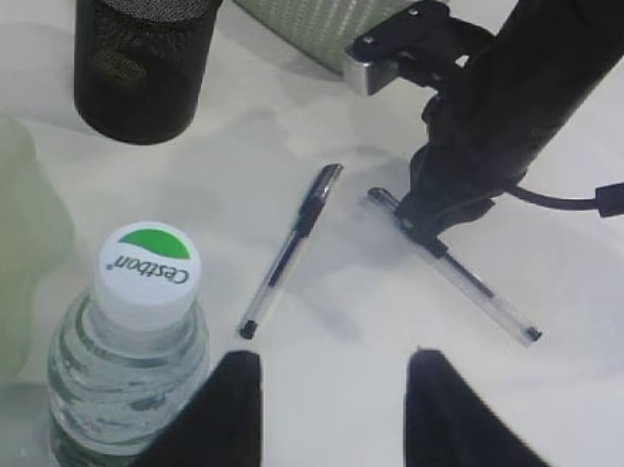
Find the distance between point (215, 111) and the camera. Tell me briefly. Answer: The z-distance from the camera to point (215, 111) is 49.8 centimeters.
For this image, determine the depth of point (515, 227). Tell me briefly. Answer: Point (515, 227) is at a depth of 52.4 centimeters.
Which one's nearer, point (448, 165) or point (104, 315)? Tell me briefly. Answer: From the camera's viewpoint, the closer of point (448, 165) and point (104, 315) is point (104, 315).
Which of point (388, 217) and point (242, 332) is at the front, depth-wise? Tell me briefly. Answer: Comparing how far point (388, 217) and point (242, 332) are from the camera, the nearer is point (242, 332).
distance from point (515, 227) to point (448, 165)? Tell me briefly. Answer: The Euclidean distance from point (515, 227) to point (448, 165) measures 14.3 centimeters.
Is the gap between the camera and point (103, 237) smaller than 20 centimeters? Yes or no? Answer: no
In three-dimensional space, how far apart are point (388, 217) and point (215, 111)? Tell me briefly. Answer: Between point (388, 217) and point (215, 111), the distance is 14.4 centimeters.
